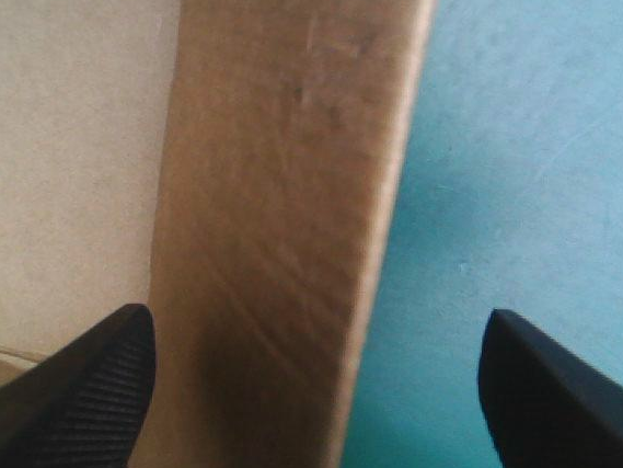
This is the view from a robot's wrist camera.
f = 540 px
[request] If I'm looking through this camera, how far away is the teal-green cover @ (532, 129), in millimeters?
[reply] About 172 millimetres.
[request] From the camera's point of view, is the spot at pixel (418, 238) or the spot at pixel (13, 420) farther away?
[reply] The spot at pixel (418, 238).
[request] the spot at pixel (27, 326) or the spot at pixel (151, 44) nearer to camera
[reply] The spot at pixel (151, 44).
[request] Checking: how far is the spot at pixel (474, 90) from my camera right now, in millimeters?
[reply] About 171 millimetres.
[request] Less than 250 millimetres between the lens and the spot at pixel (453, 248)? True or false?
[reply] True.
